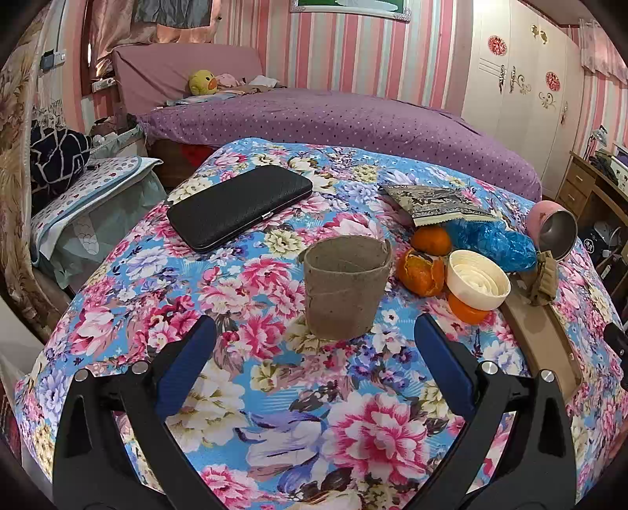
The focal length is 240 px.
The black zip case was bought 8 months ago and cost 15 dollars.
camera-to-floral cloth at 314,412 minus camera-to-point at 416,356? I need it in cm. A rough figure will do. -3 cm
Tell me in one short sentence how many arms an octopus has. An octopus has eight arms.
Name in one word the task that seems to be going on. Tidying
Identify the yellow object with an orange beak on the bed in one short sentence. It is a toy duck.
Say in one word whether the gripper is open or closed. Open
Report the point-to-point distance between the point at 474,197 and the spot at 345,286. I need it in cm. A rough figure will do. 30 cm
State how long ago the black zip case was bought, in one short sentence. The black zip case was bought 8 months ago.
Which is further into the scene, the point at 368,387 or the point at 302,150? the point at 302,150
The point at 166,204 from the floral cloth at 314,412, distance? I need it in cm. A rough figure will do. 26 cm
